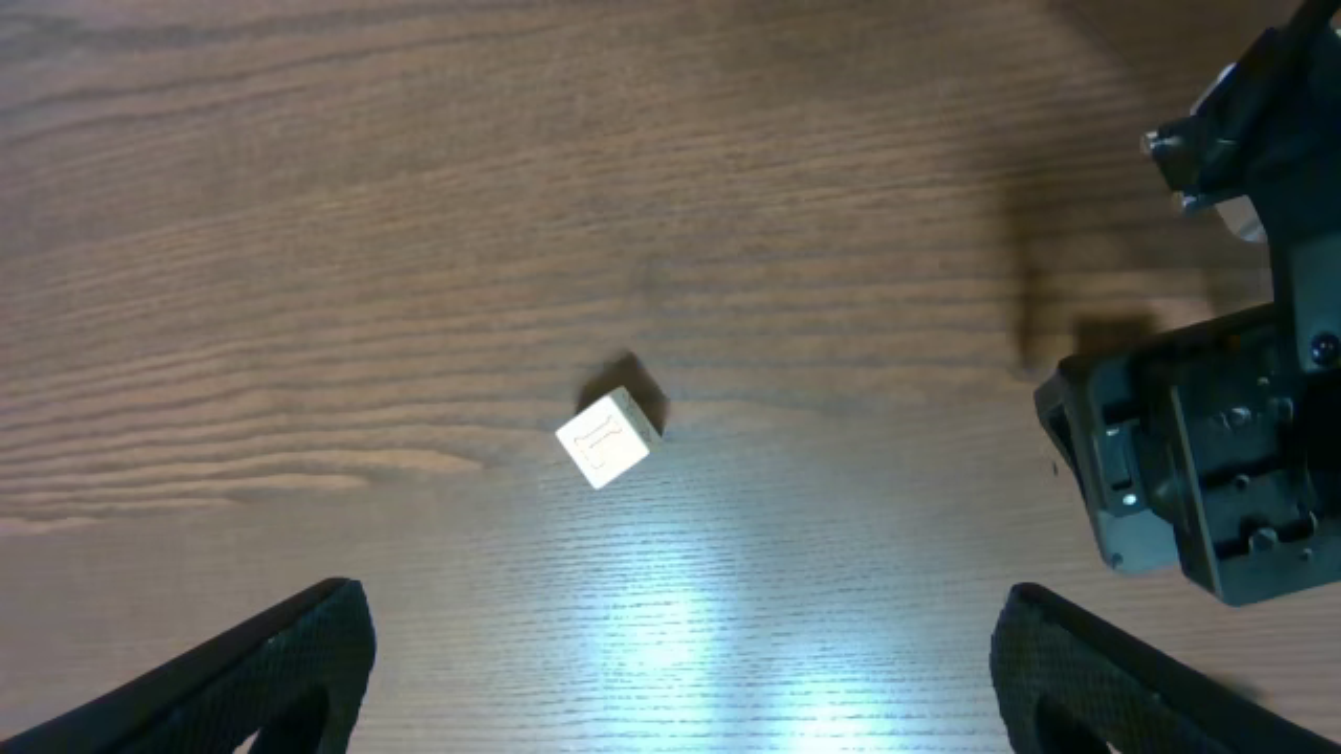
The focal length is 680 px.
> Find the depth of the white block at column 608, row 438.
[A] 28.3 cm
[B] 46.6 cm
A
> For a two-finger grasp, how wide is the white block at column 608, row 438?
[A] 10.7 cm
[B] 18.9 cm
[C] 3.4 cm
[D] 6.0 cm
C
